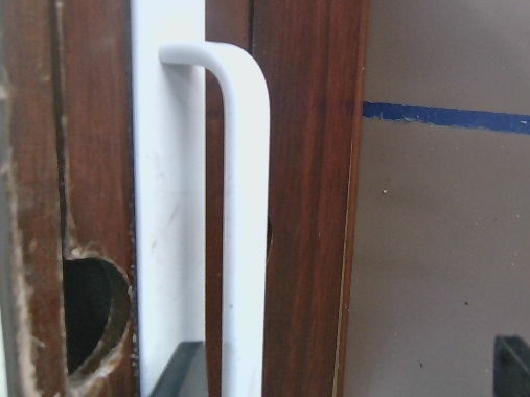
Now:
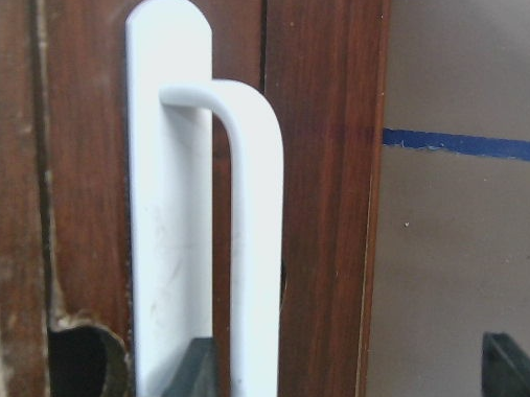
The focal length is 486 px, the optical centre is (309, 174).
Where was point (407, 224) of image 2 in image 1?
[385, 191]
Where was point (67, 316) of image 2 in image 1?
[79, 246]
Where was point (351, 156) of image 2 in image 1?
[333, 125]
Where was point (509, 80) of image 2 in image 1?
[479, 56]
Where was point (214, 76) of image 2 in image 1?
[207, 39]
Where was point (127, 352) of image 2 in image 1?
[130, 285]
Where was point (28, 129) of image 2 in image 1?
[47, 78]
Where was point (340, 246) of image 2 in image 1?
[322, 209]
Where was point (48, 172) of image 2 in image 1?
[64, 118]
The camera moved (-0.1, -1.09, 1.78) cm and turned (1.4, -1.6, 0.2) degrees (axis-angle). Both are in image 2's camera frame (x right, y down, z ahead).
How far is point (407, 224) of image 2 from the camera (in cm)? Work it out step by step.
In image 1: (385, 191)
Lens distortion: small
Corrected for the turn = (385, 191) rotated by (-1.4, 1.6, -0.2) degrees = (399, 203)
Disparity in y = 203 - 224 = -21 px
Pixels from centre = 203 - 174 = 29 px
Depth = (focal length * move down - pixels from centre * move ahead) / disparity = (486 * (-1.09) - 29 * 1.78) / (-21) = (-529.74 - 51.62) / (-21) = -581.36 / (-21) = 27.7 cm
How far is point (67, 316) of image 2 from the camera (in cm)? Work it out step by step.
In image 1: (79, 246)
Lens distortion: small
Corrected for the turn = (79, 246) rotated by (-1.4, 1.6, -0.2) degrees = (95, 258)
Disparity in y = 258 - 316 = -58 px
Pixels from centre = 258 - 174 = 84 px
Depth = (focal length * move down - pixels from centre * move ahead) / disparity = (486 * (-1.09) - 84 * 1.78) / (-58) = (-529.74 - 149.52) / (-58) = -679.26 / (-58) = 11.7 cm
